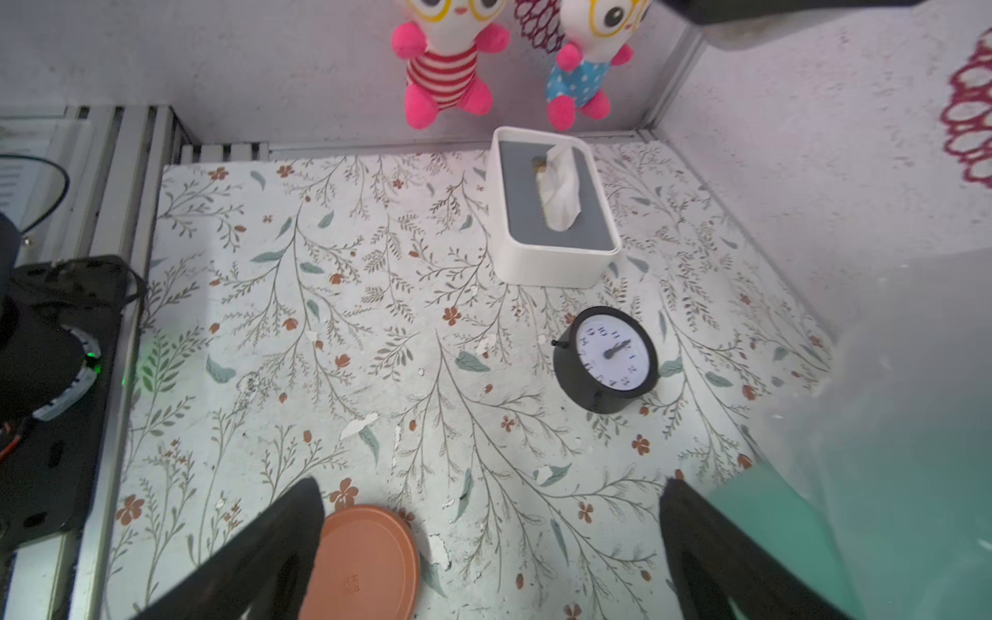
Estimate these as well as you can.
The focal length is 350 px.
**Question:** Depth reading at the clock at 604,350?
A: 8 inches
B: 20 inches
C: 13 inches
D: 5 inches
**Answer:** C

**Question:** Relative to the gripper's current aim, how far over and up or down is the brown-orange lid at 367,564?
A: right: 3 inches / down: 6 inches
B: left: 3 inches / down: 6 inches
C: right: 3 inches / up: 6 inches
D: left: 3 inches / up: 6 inches
**Answer:** B

**Question:** from the fingertips, is the tissue box at 539,257 under 20 inches away
A: No
B: Yes
**Answer:** B

**Question:** Please report the distance between the lens and the brown-orange lid at 367,564.
A: 20 inches
B: 9 inches
C: 13 inches
D: 30 inches
**Answer:** B

**Question:** Work out how far left or right the clock at 604,350 is from the claw.
A: right: 4 inches
B: left: 4 inches
**Answer:** A

